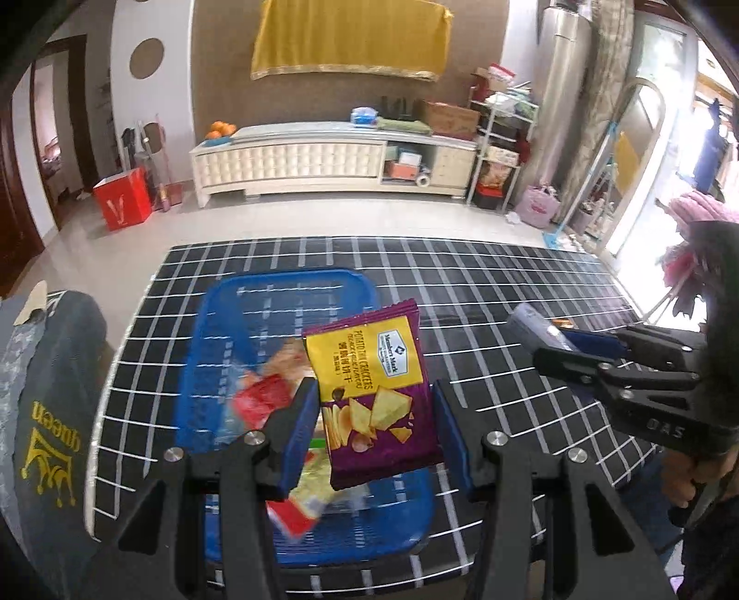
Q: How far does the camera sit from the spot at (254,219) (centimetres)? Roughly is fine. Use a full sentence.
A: The spot at (254,219) lies at roughly 137 cm from the camera.
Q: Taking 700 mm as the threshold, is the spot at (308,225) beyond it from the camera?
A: Yes
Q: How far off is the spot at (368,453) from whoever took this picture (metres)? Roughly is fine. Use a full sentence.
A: Looking through the camera, the spot at (368,453) is about 0.10 m away.
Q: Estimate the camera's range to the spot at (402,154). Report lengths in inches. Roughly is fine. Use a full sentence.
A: The range from the camera to the spot at (402,154) is 59 in.
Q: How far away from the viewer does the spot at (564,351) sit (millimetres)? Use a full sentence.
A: Along the camera's viewing axis, the spot at (564,351) is 135 mm out.
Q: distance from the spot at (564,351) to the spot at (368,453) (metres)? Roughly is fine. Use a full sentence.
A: A straight line from the spot at (564,351) to the spot at (368,453) would be 0.12 m long.
